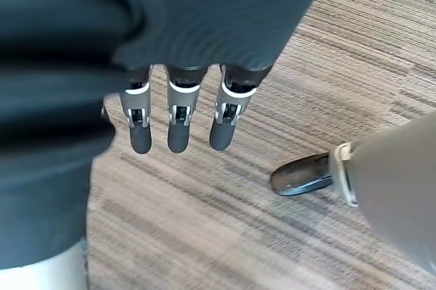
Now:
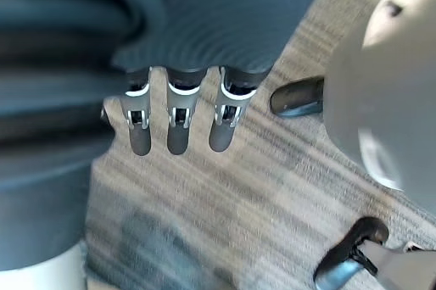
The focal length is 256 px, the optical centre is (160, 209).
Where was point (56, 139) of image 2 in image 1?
on the gripper
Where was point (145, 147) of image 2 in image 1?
on the gripper
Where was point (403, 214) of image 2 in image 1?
[398, 288]
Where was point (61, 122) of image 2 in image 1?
on the gripper
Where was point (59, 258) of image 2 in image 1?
on the gripper
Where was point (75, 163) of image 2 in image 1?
on the gripper
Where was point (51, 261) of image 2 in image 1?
on the gripper
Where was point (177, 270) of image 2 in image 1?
out of view
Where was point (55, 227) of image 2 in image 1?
on the gripper
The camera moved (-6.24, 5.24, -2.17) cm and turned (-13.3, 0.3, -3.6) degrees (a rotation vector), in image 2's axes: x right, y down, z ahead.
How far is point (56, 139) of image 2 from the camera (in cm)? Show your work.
In image 1: it moves with the camera, so can't triangulate
Depth ≈ 5.5 cm
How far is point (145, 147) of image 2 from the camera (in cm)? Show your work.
In image 1: it moves with the camera, so can't triangulate
Depth ≈ 17.6 cm
